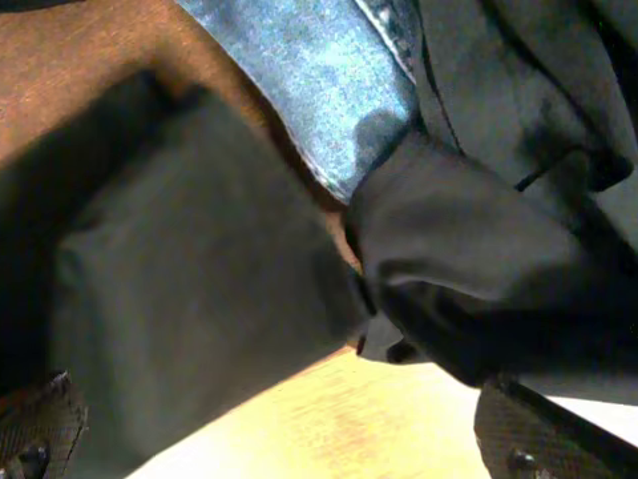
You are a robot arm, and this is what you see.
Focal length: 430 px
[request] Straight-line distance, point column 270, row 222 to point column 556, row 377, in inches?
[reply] 6
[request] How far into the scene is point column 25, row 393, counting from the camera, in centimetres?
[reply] 7
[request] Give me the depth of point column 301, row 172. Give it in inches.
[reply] 9
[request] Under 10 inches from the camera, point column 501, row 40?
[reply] Yes.
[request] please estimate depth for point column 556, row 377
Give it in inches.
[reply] 6
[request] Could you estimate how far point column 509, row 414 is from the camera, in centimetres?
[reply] 9
